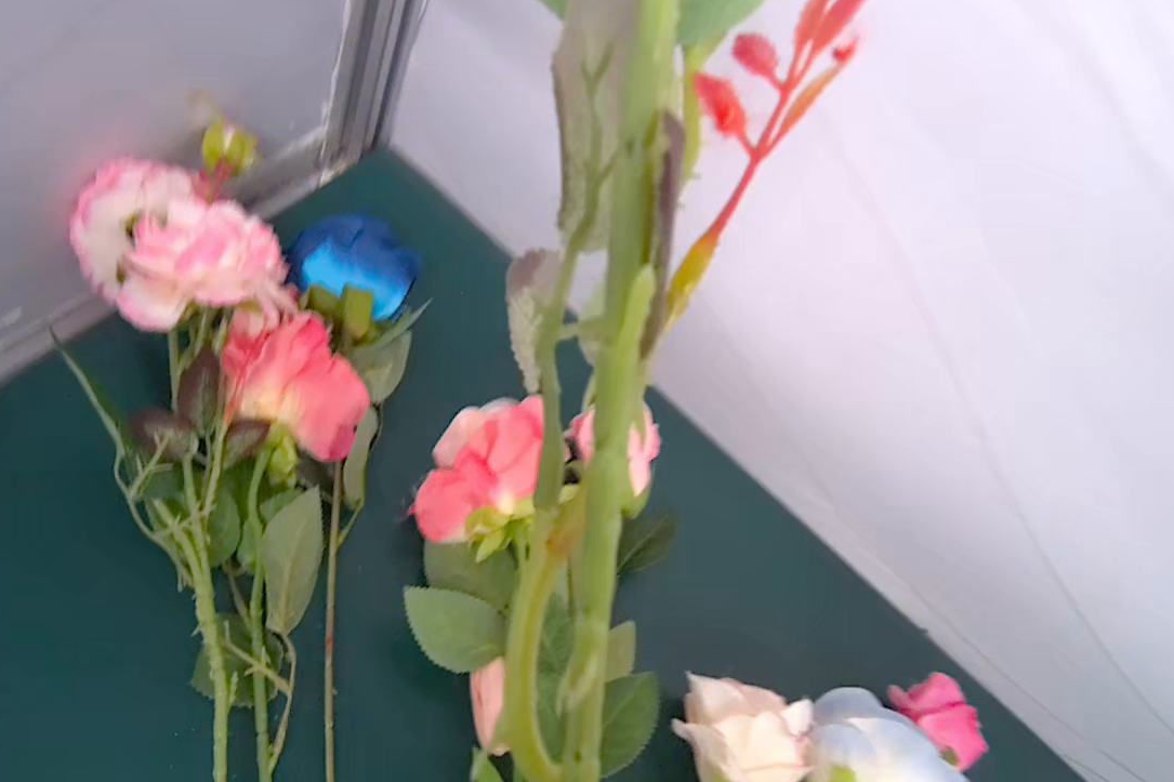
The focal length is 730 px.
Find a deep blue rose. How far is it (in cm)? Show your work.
Position in the image: (355, 264)
Edge pixels: (297, 238), (413, 284)
Size in the image = √((413 - 297)² + (284 - 238)²) = 125 px
Real size ≈ 6.2 cm
Distance from the camera = focal length · real size / size in the image = 730 · 6.2 / 125 = 36.2 cm
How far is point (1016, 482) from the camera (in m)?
0.418
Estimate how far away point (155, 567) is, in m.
0.323
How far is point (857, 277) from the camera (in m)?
0.401
